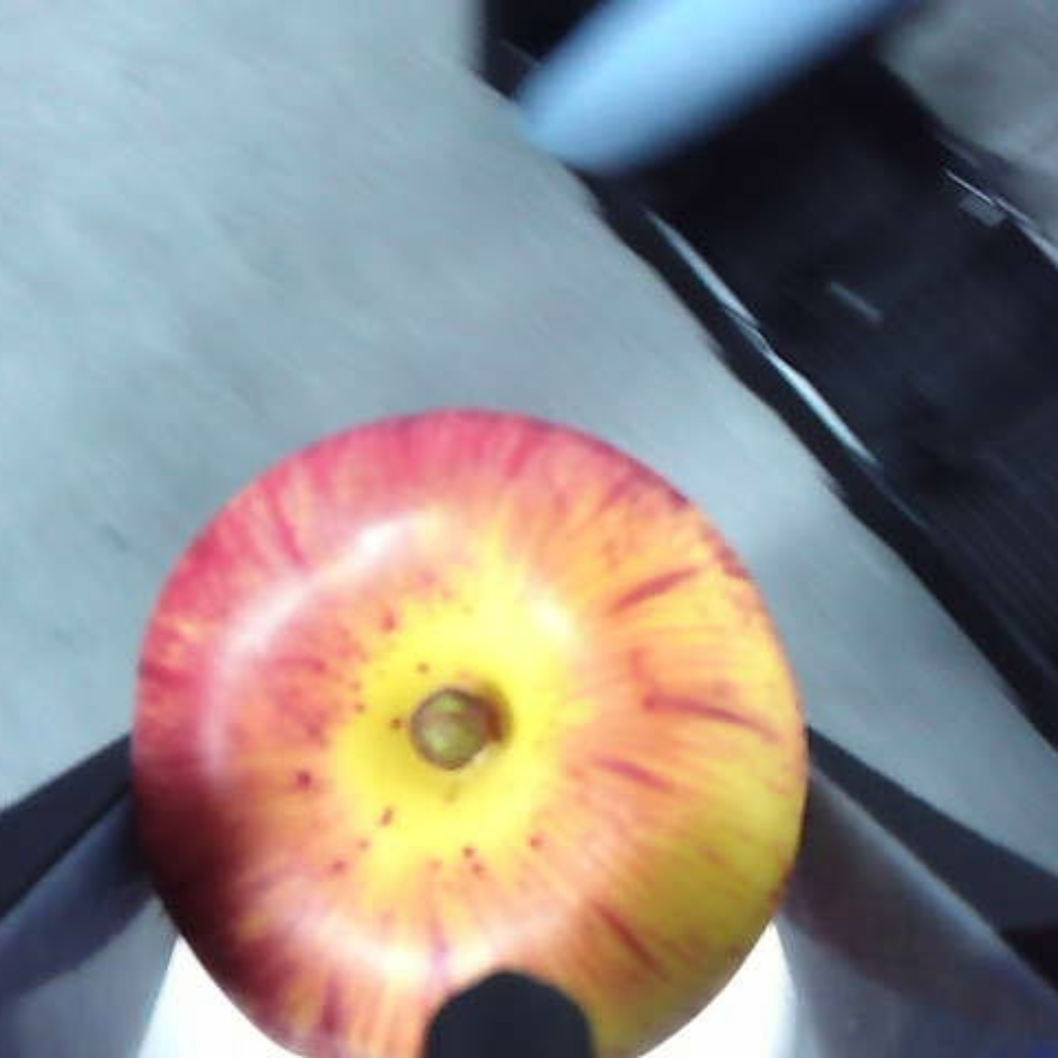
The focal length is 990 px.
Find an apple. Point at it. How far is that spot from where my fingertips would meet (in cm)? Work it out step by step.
Where the fingertips would meet: pixel (495, 717), depth ≈ 13.4 cm
Apple: pixel (470, 728), depth ≈ 9.0 cm
Forward = object depth − fingertip depth = 9.0 − 13.4 = -4.4 cm
Right of the fingertips ≈ -0.2 cm
Down from the fingertips ≈ -0.7 cm
Straight-line distance = √(forward² + right² + down²) = √((-4.4)² + (-0.2)² + (-0.7)²) = 4.5 cm
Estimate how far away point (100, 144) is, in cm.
37.0
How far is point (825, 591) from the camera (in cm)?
34.3
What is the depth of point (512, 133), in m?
0.372
